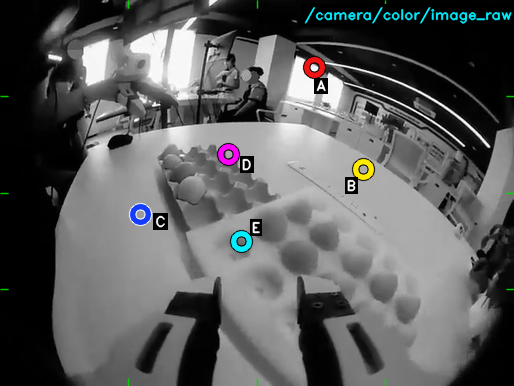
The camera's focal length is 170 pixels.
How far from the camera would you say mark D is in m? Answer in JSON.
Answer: {"result_m": 0.42}
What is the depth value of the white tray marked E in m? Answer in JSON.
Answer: {"result_m": 0.18}
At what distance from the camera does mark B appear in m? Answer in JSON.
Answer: {"result_m": 0.55}
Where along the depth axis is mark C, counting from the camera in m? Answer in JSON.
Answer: {"result_m": 0.21}
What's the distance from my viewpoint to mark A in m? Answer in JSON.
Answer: {"result_m": 4.48}
